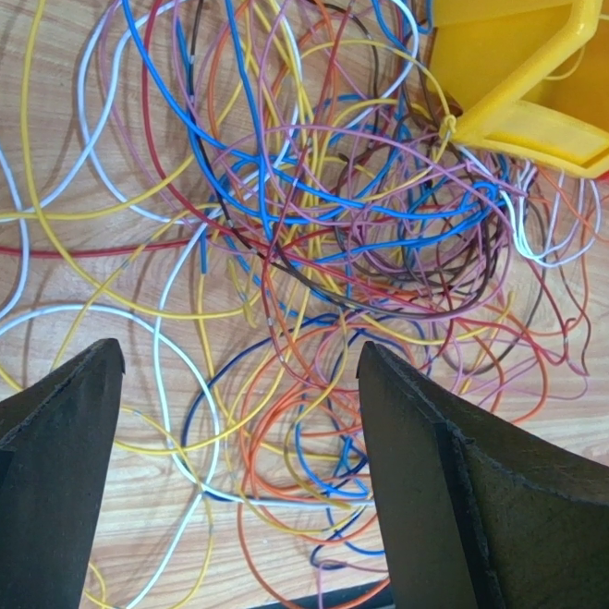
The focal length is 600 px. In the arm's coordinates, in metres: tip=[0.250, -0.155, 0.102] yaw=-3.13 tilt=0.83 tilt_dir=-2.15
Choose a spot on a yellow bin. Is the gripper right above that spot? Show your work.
Yellow bin: at (572, 85)
Spot straight below the gripper: (123, 293)
Gap right in the image ≈ 0.246 m
Gap up in the image ≈ 0.088 m
Image right, in the arm's axes = (cos(yaw), sin(yaw)) = (cos(-3.13), sin(-3.13)) = (-1.000, -0.012)
Image up, in the arm's axes = (-sin(yaw), cos(yaw)) = (0.012, -1.000)
Move = gap right * image right + gap up * image up = 0.246 * (-1.000, -0.012) + 0.088 * (0.012, -1.000) = (-0.245, -0.091) m
Target = tip + move = (0.250, -0.155) + (-0.245, -0.091) = (0.005, -0.246) m
Distance to move = sqrt((-0.245)^2 + (-0.091)^2) = 0.261 m
Lined up (within 0.02 m)? 0.261 >= 0.02, so no
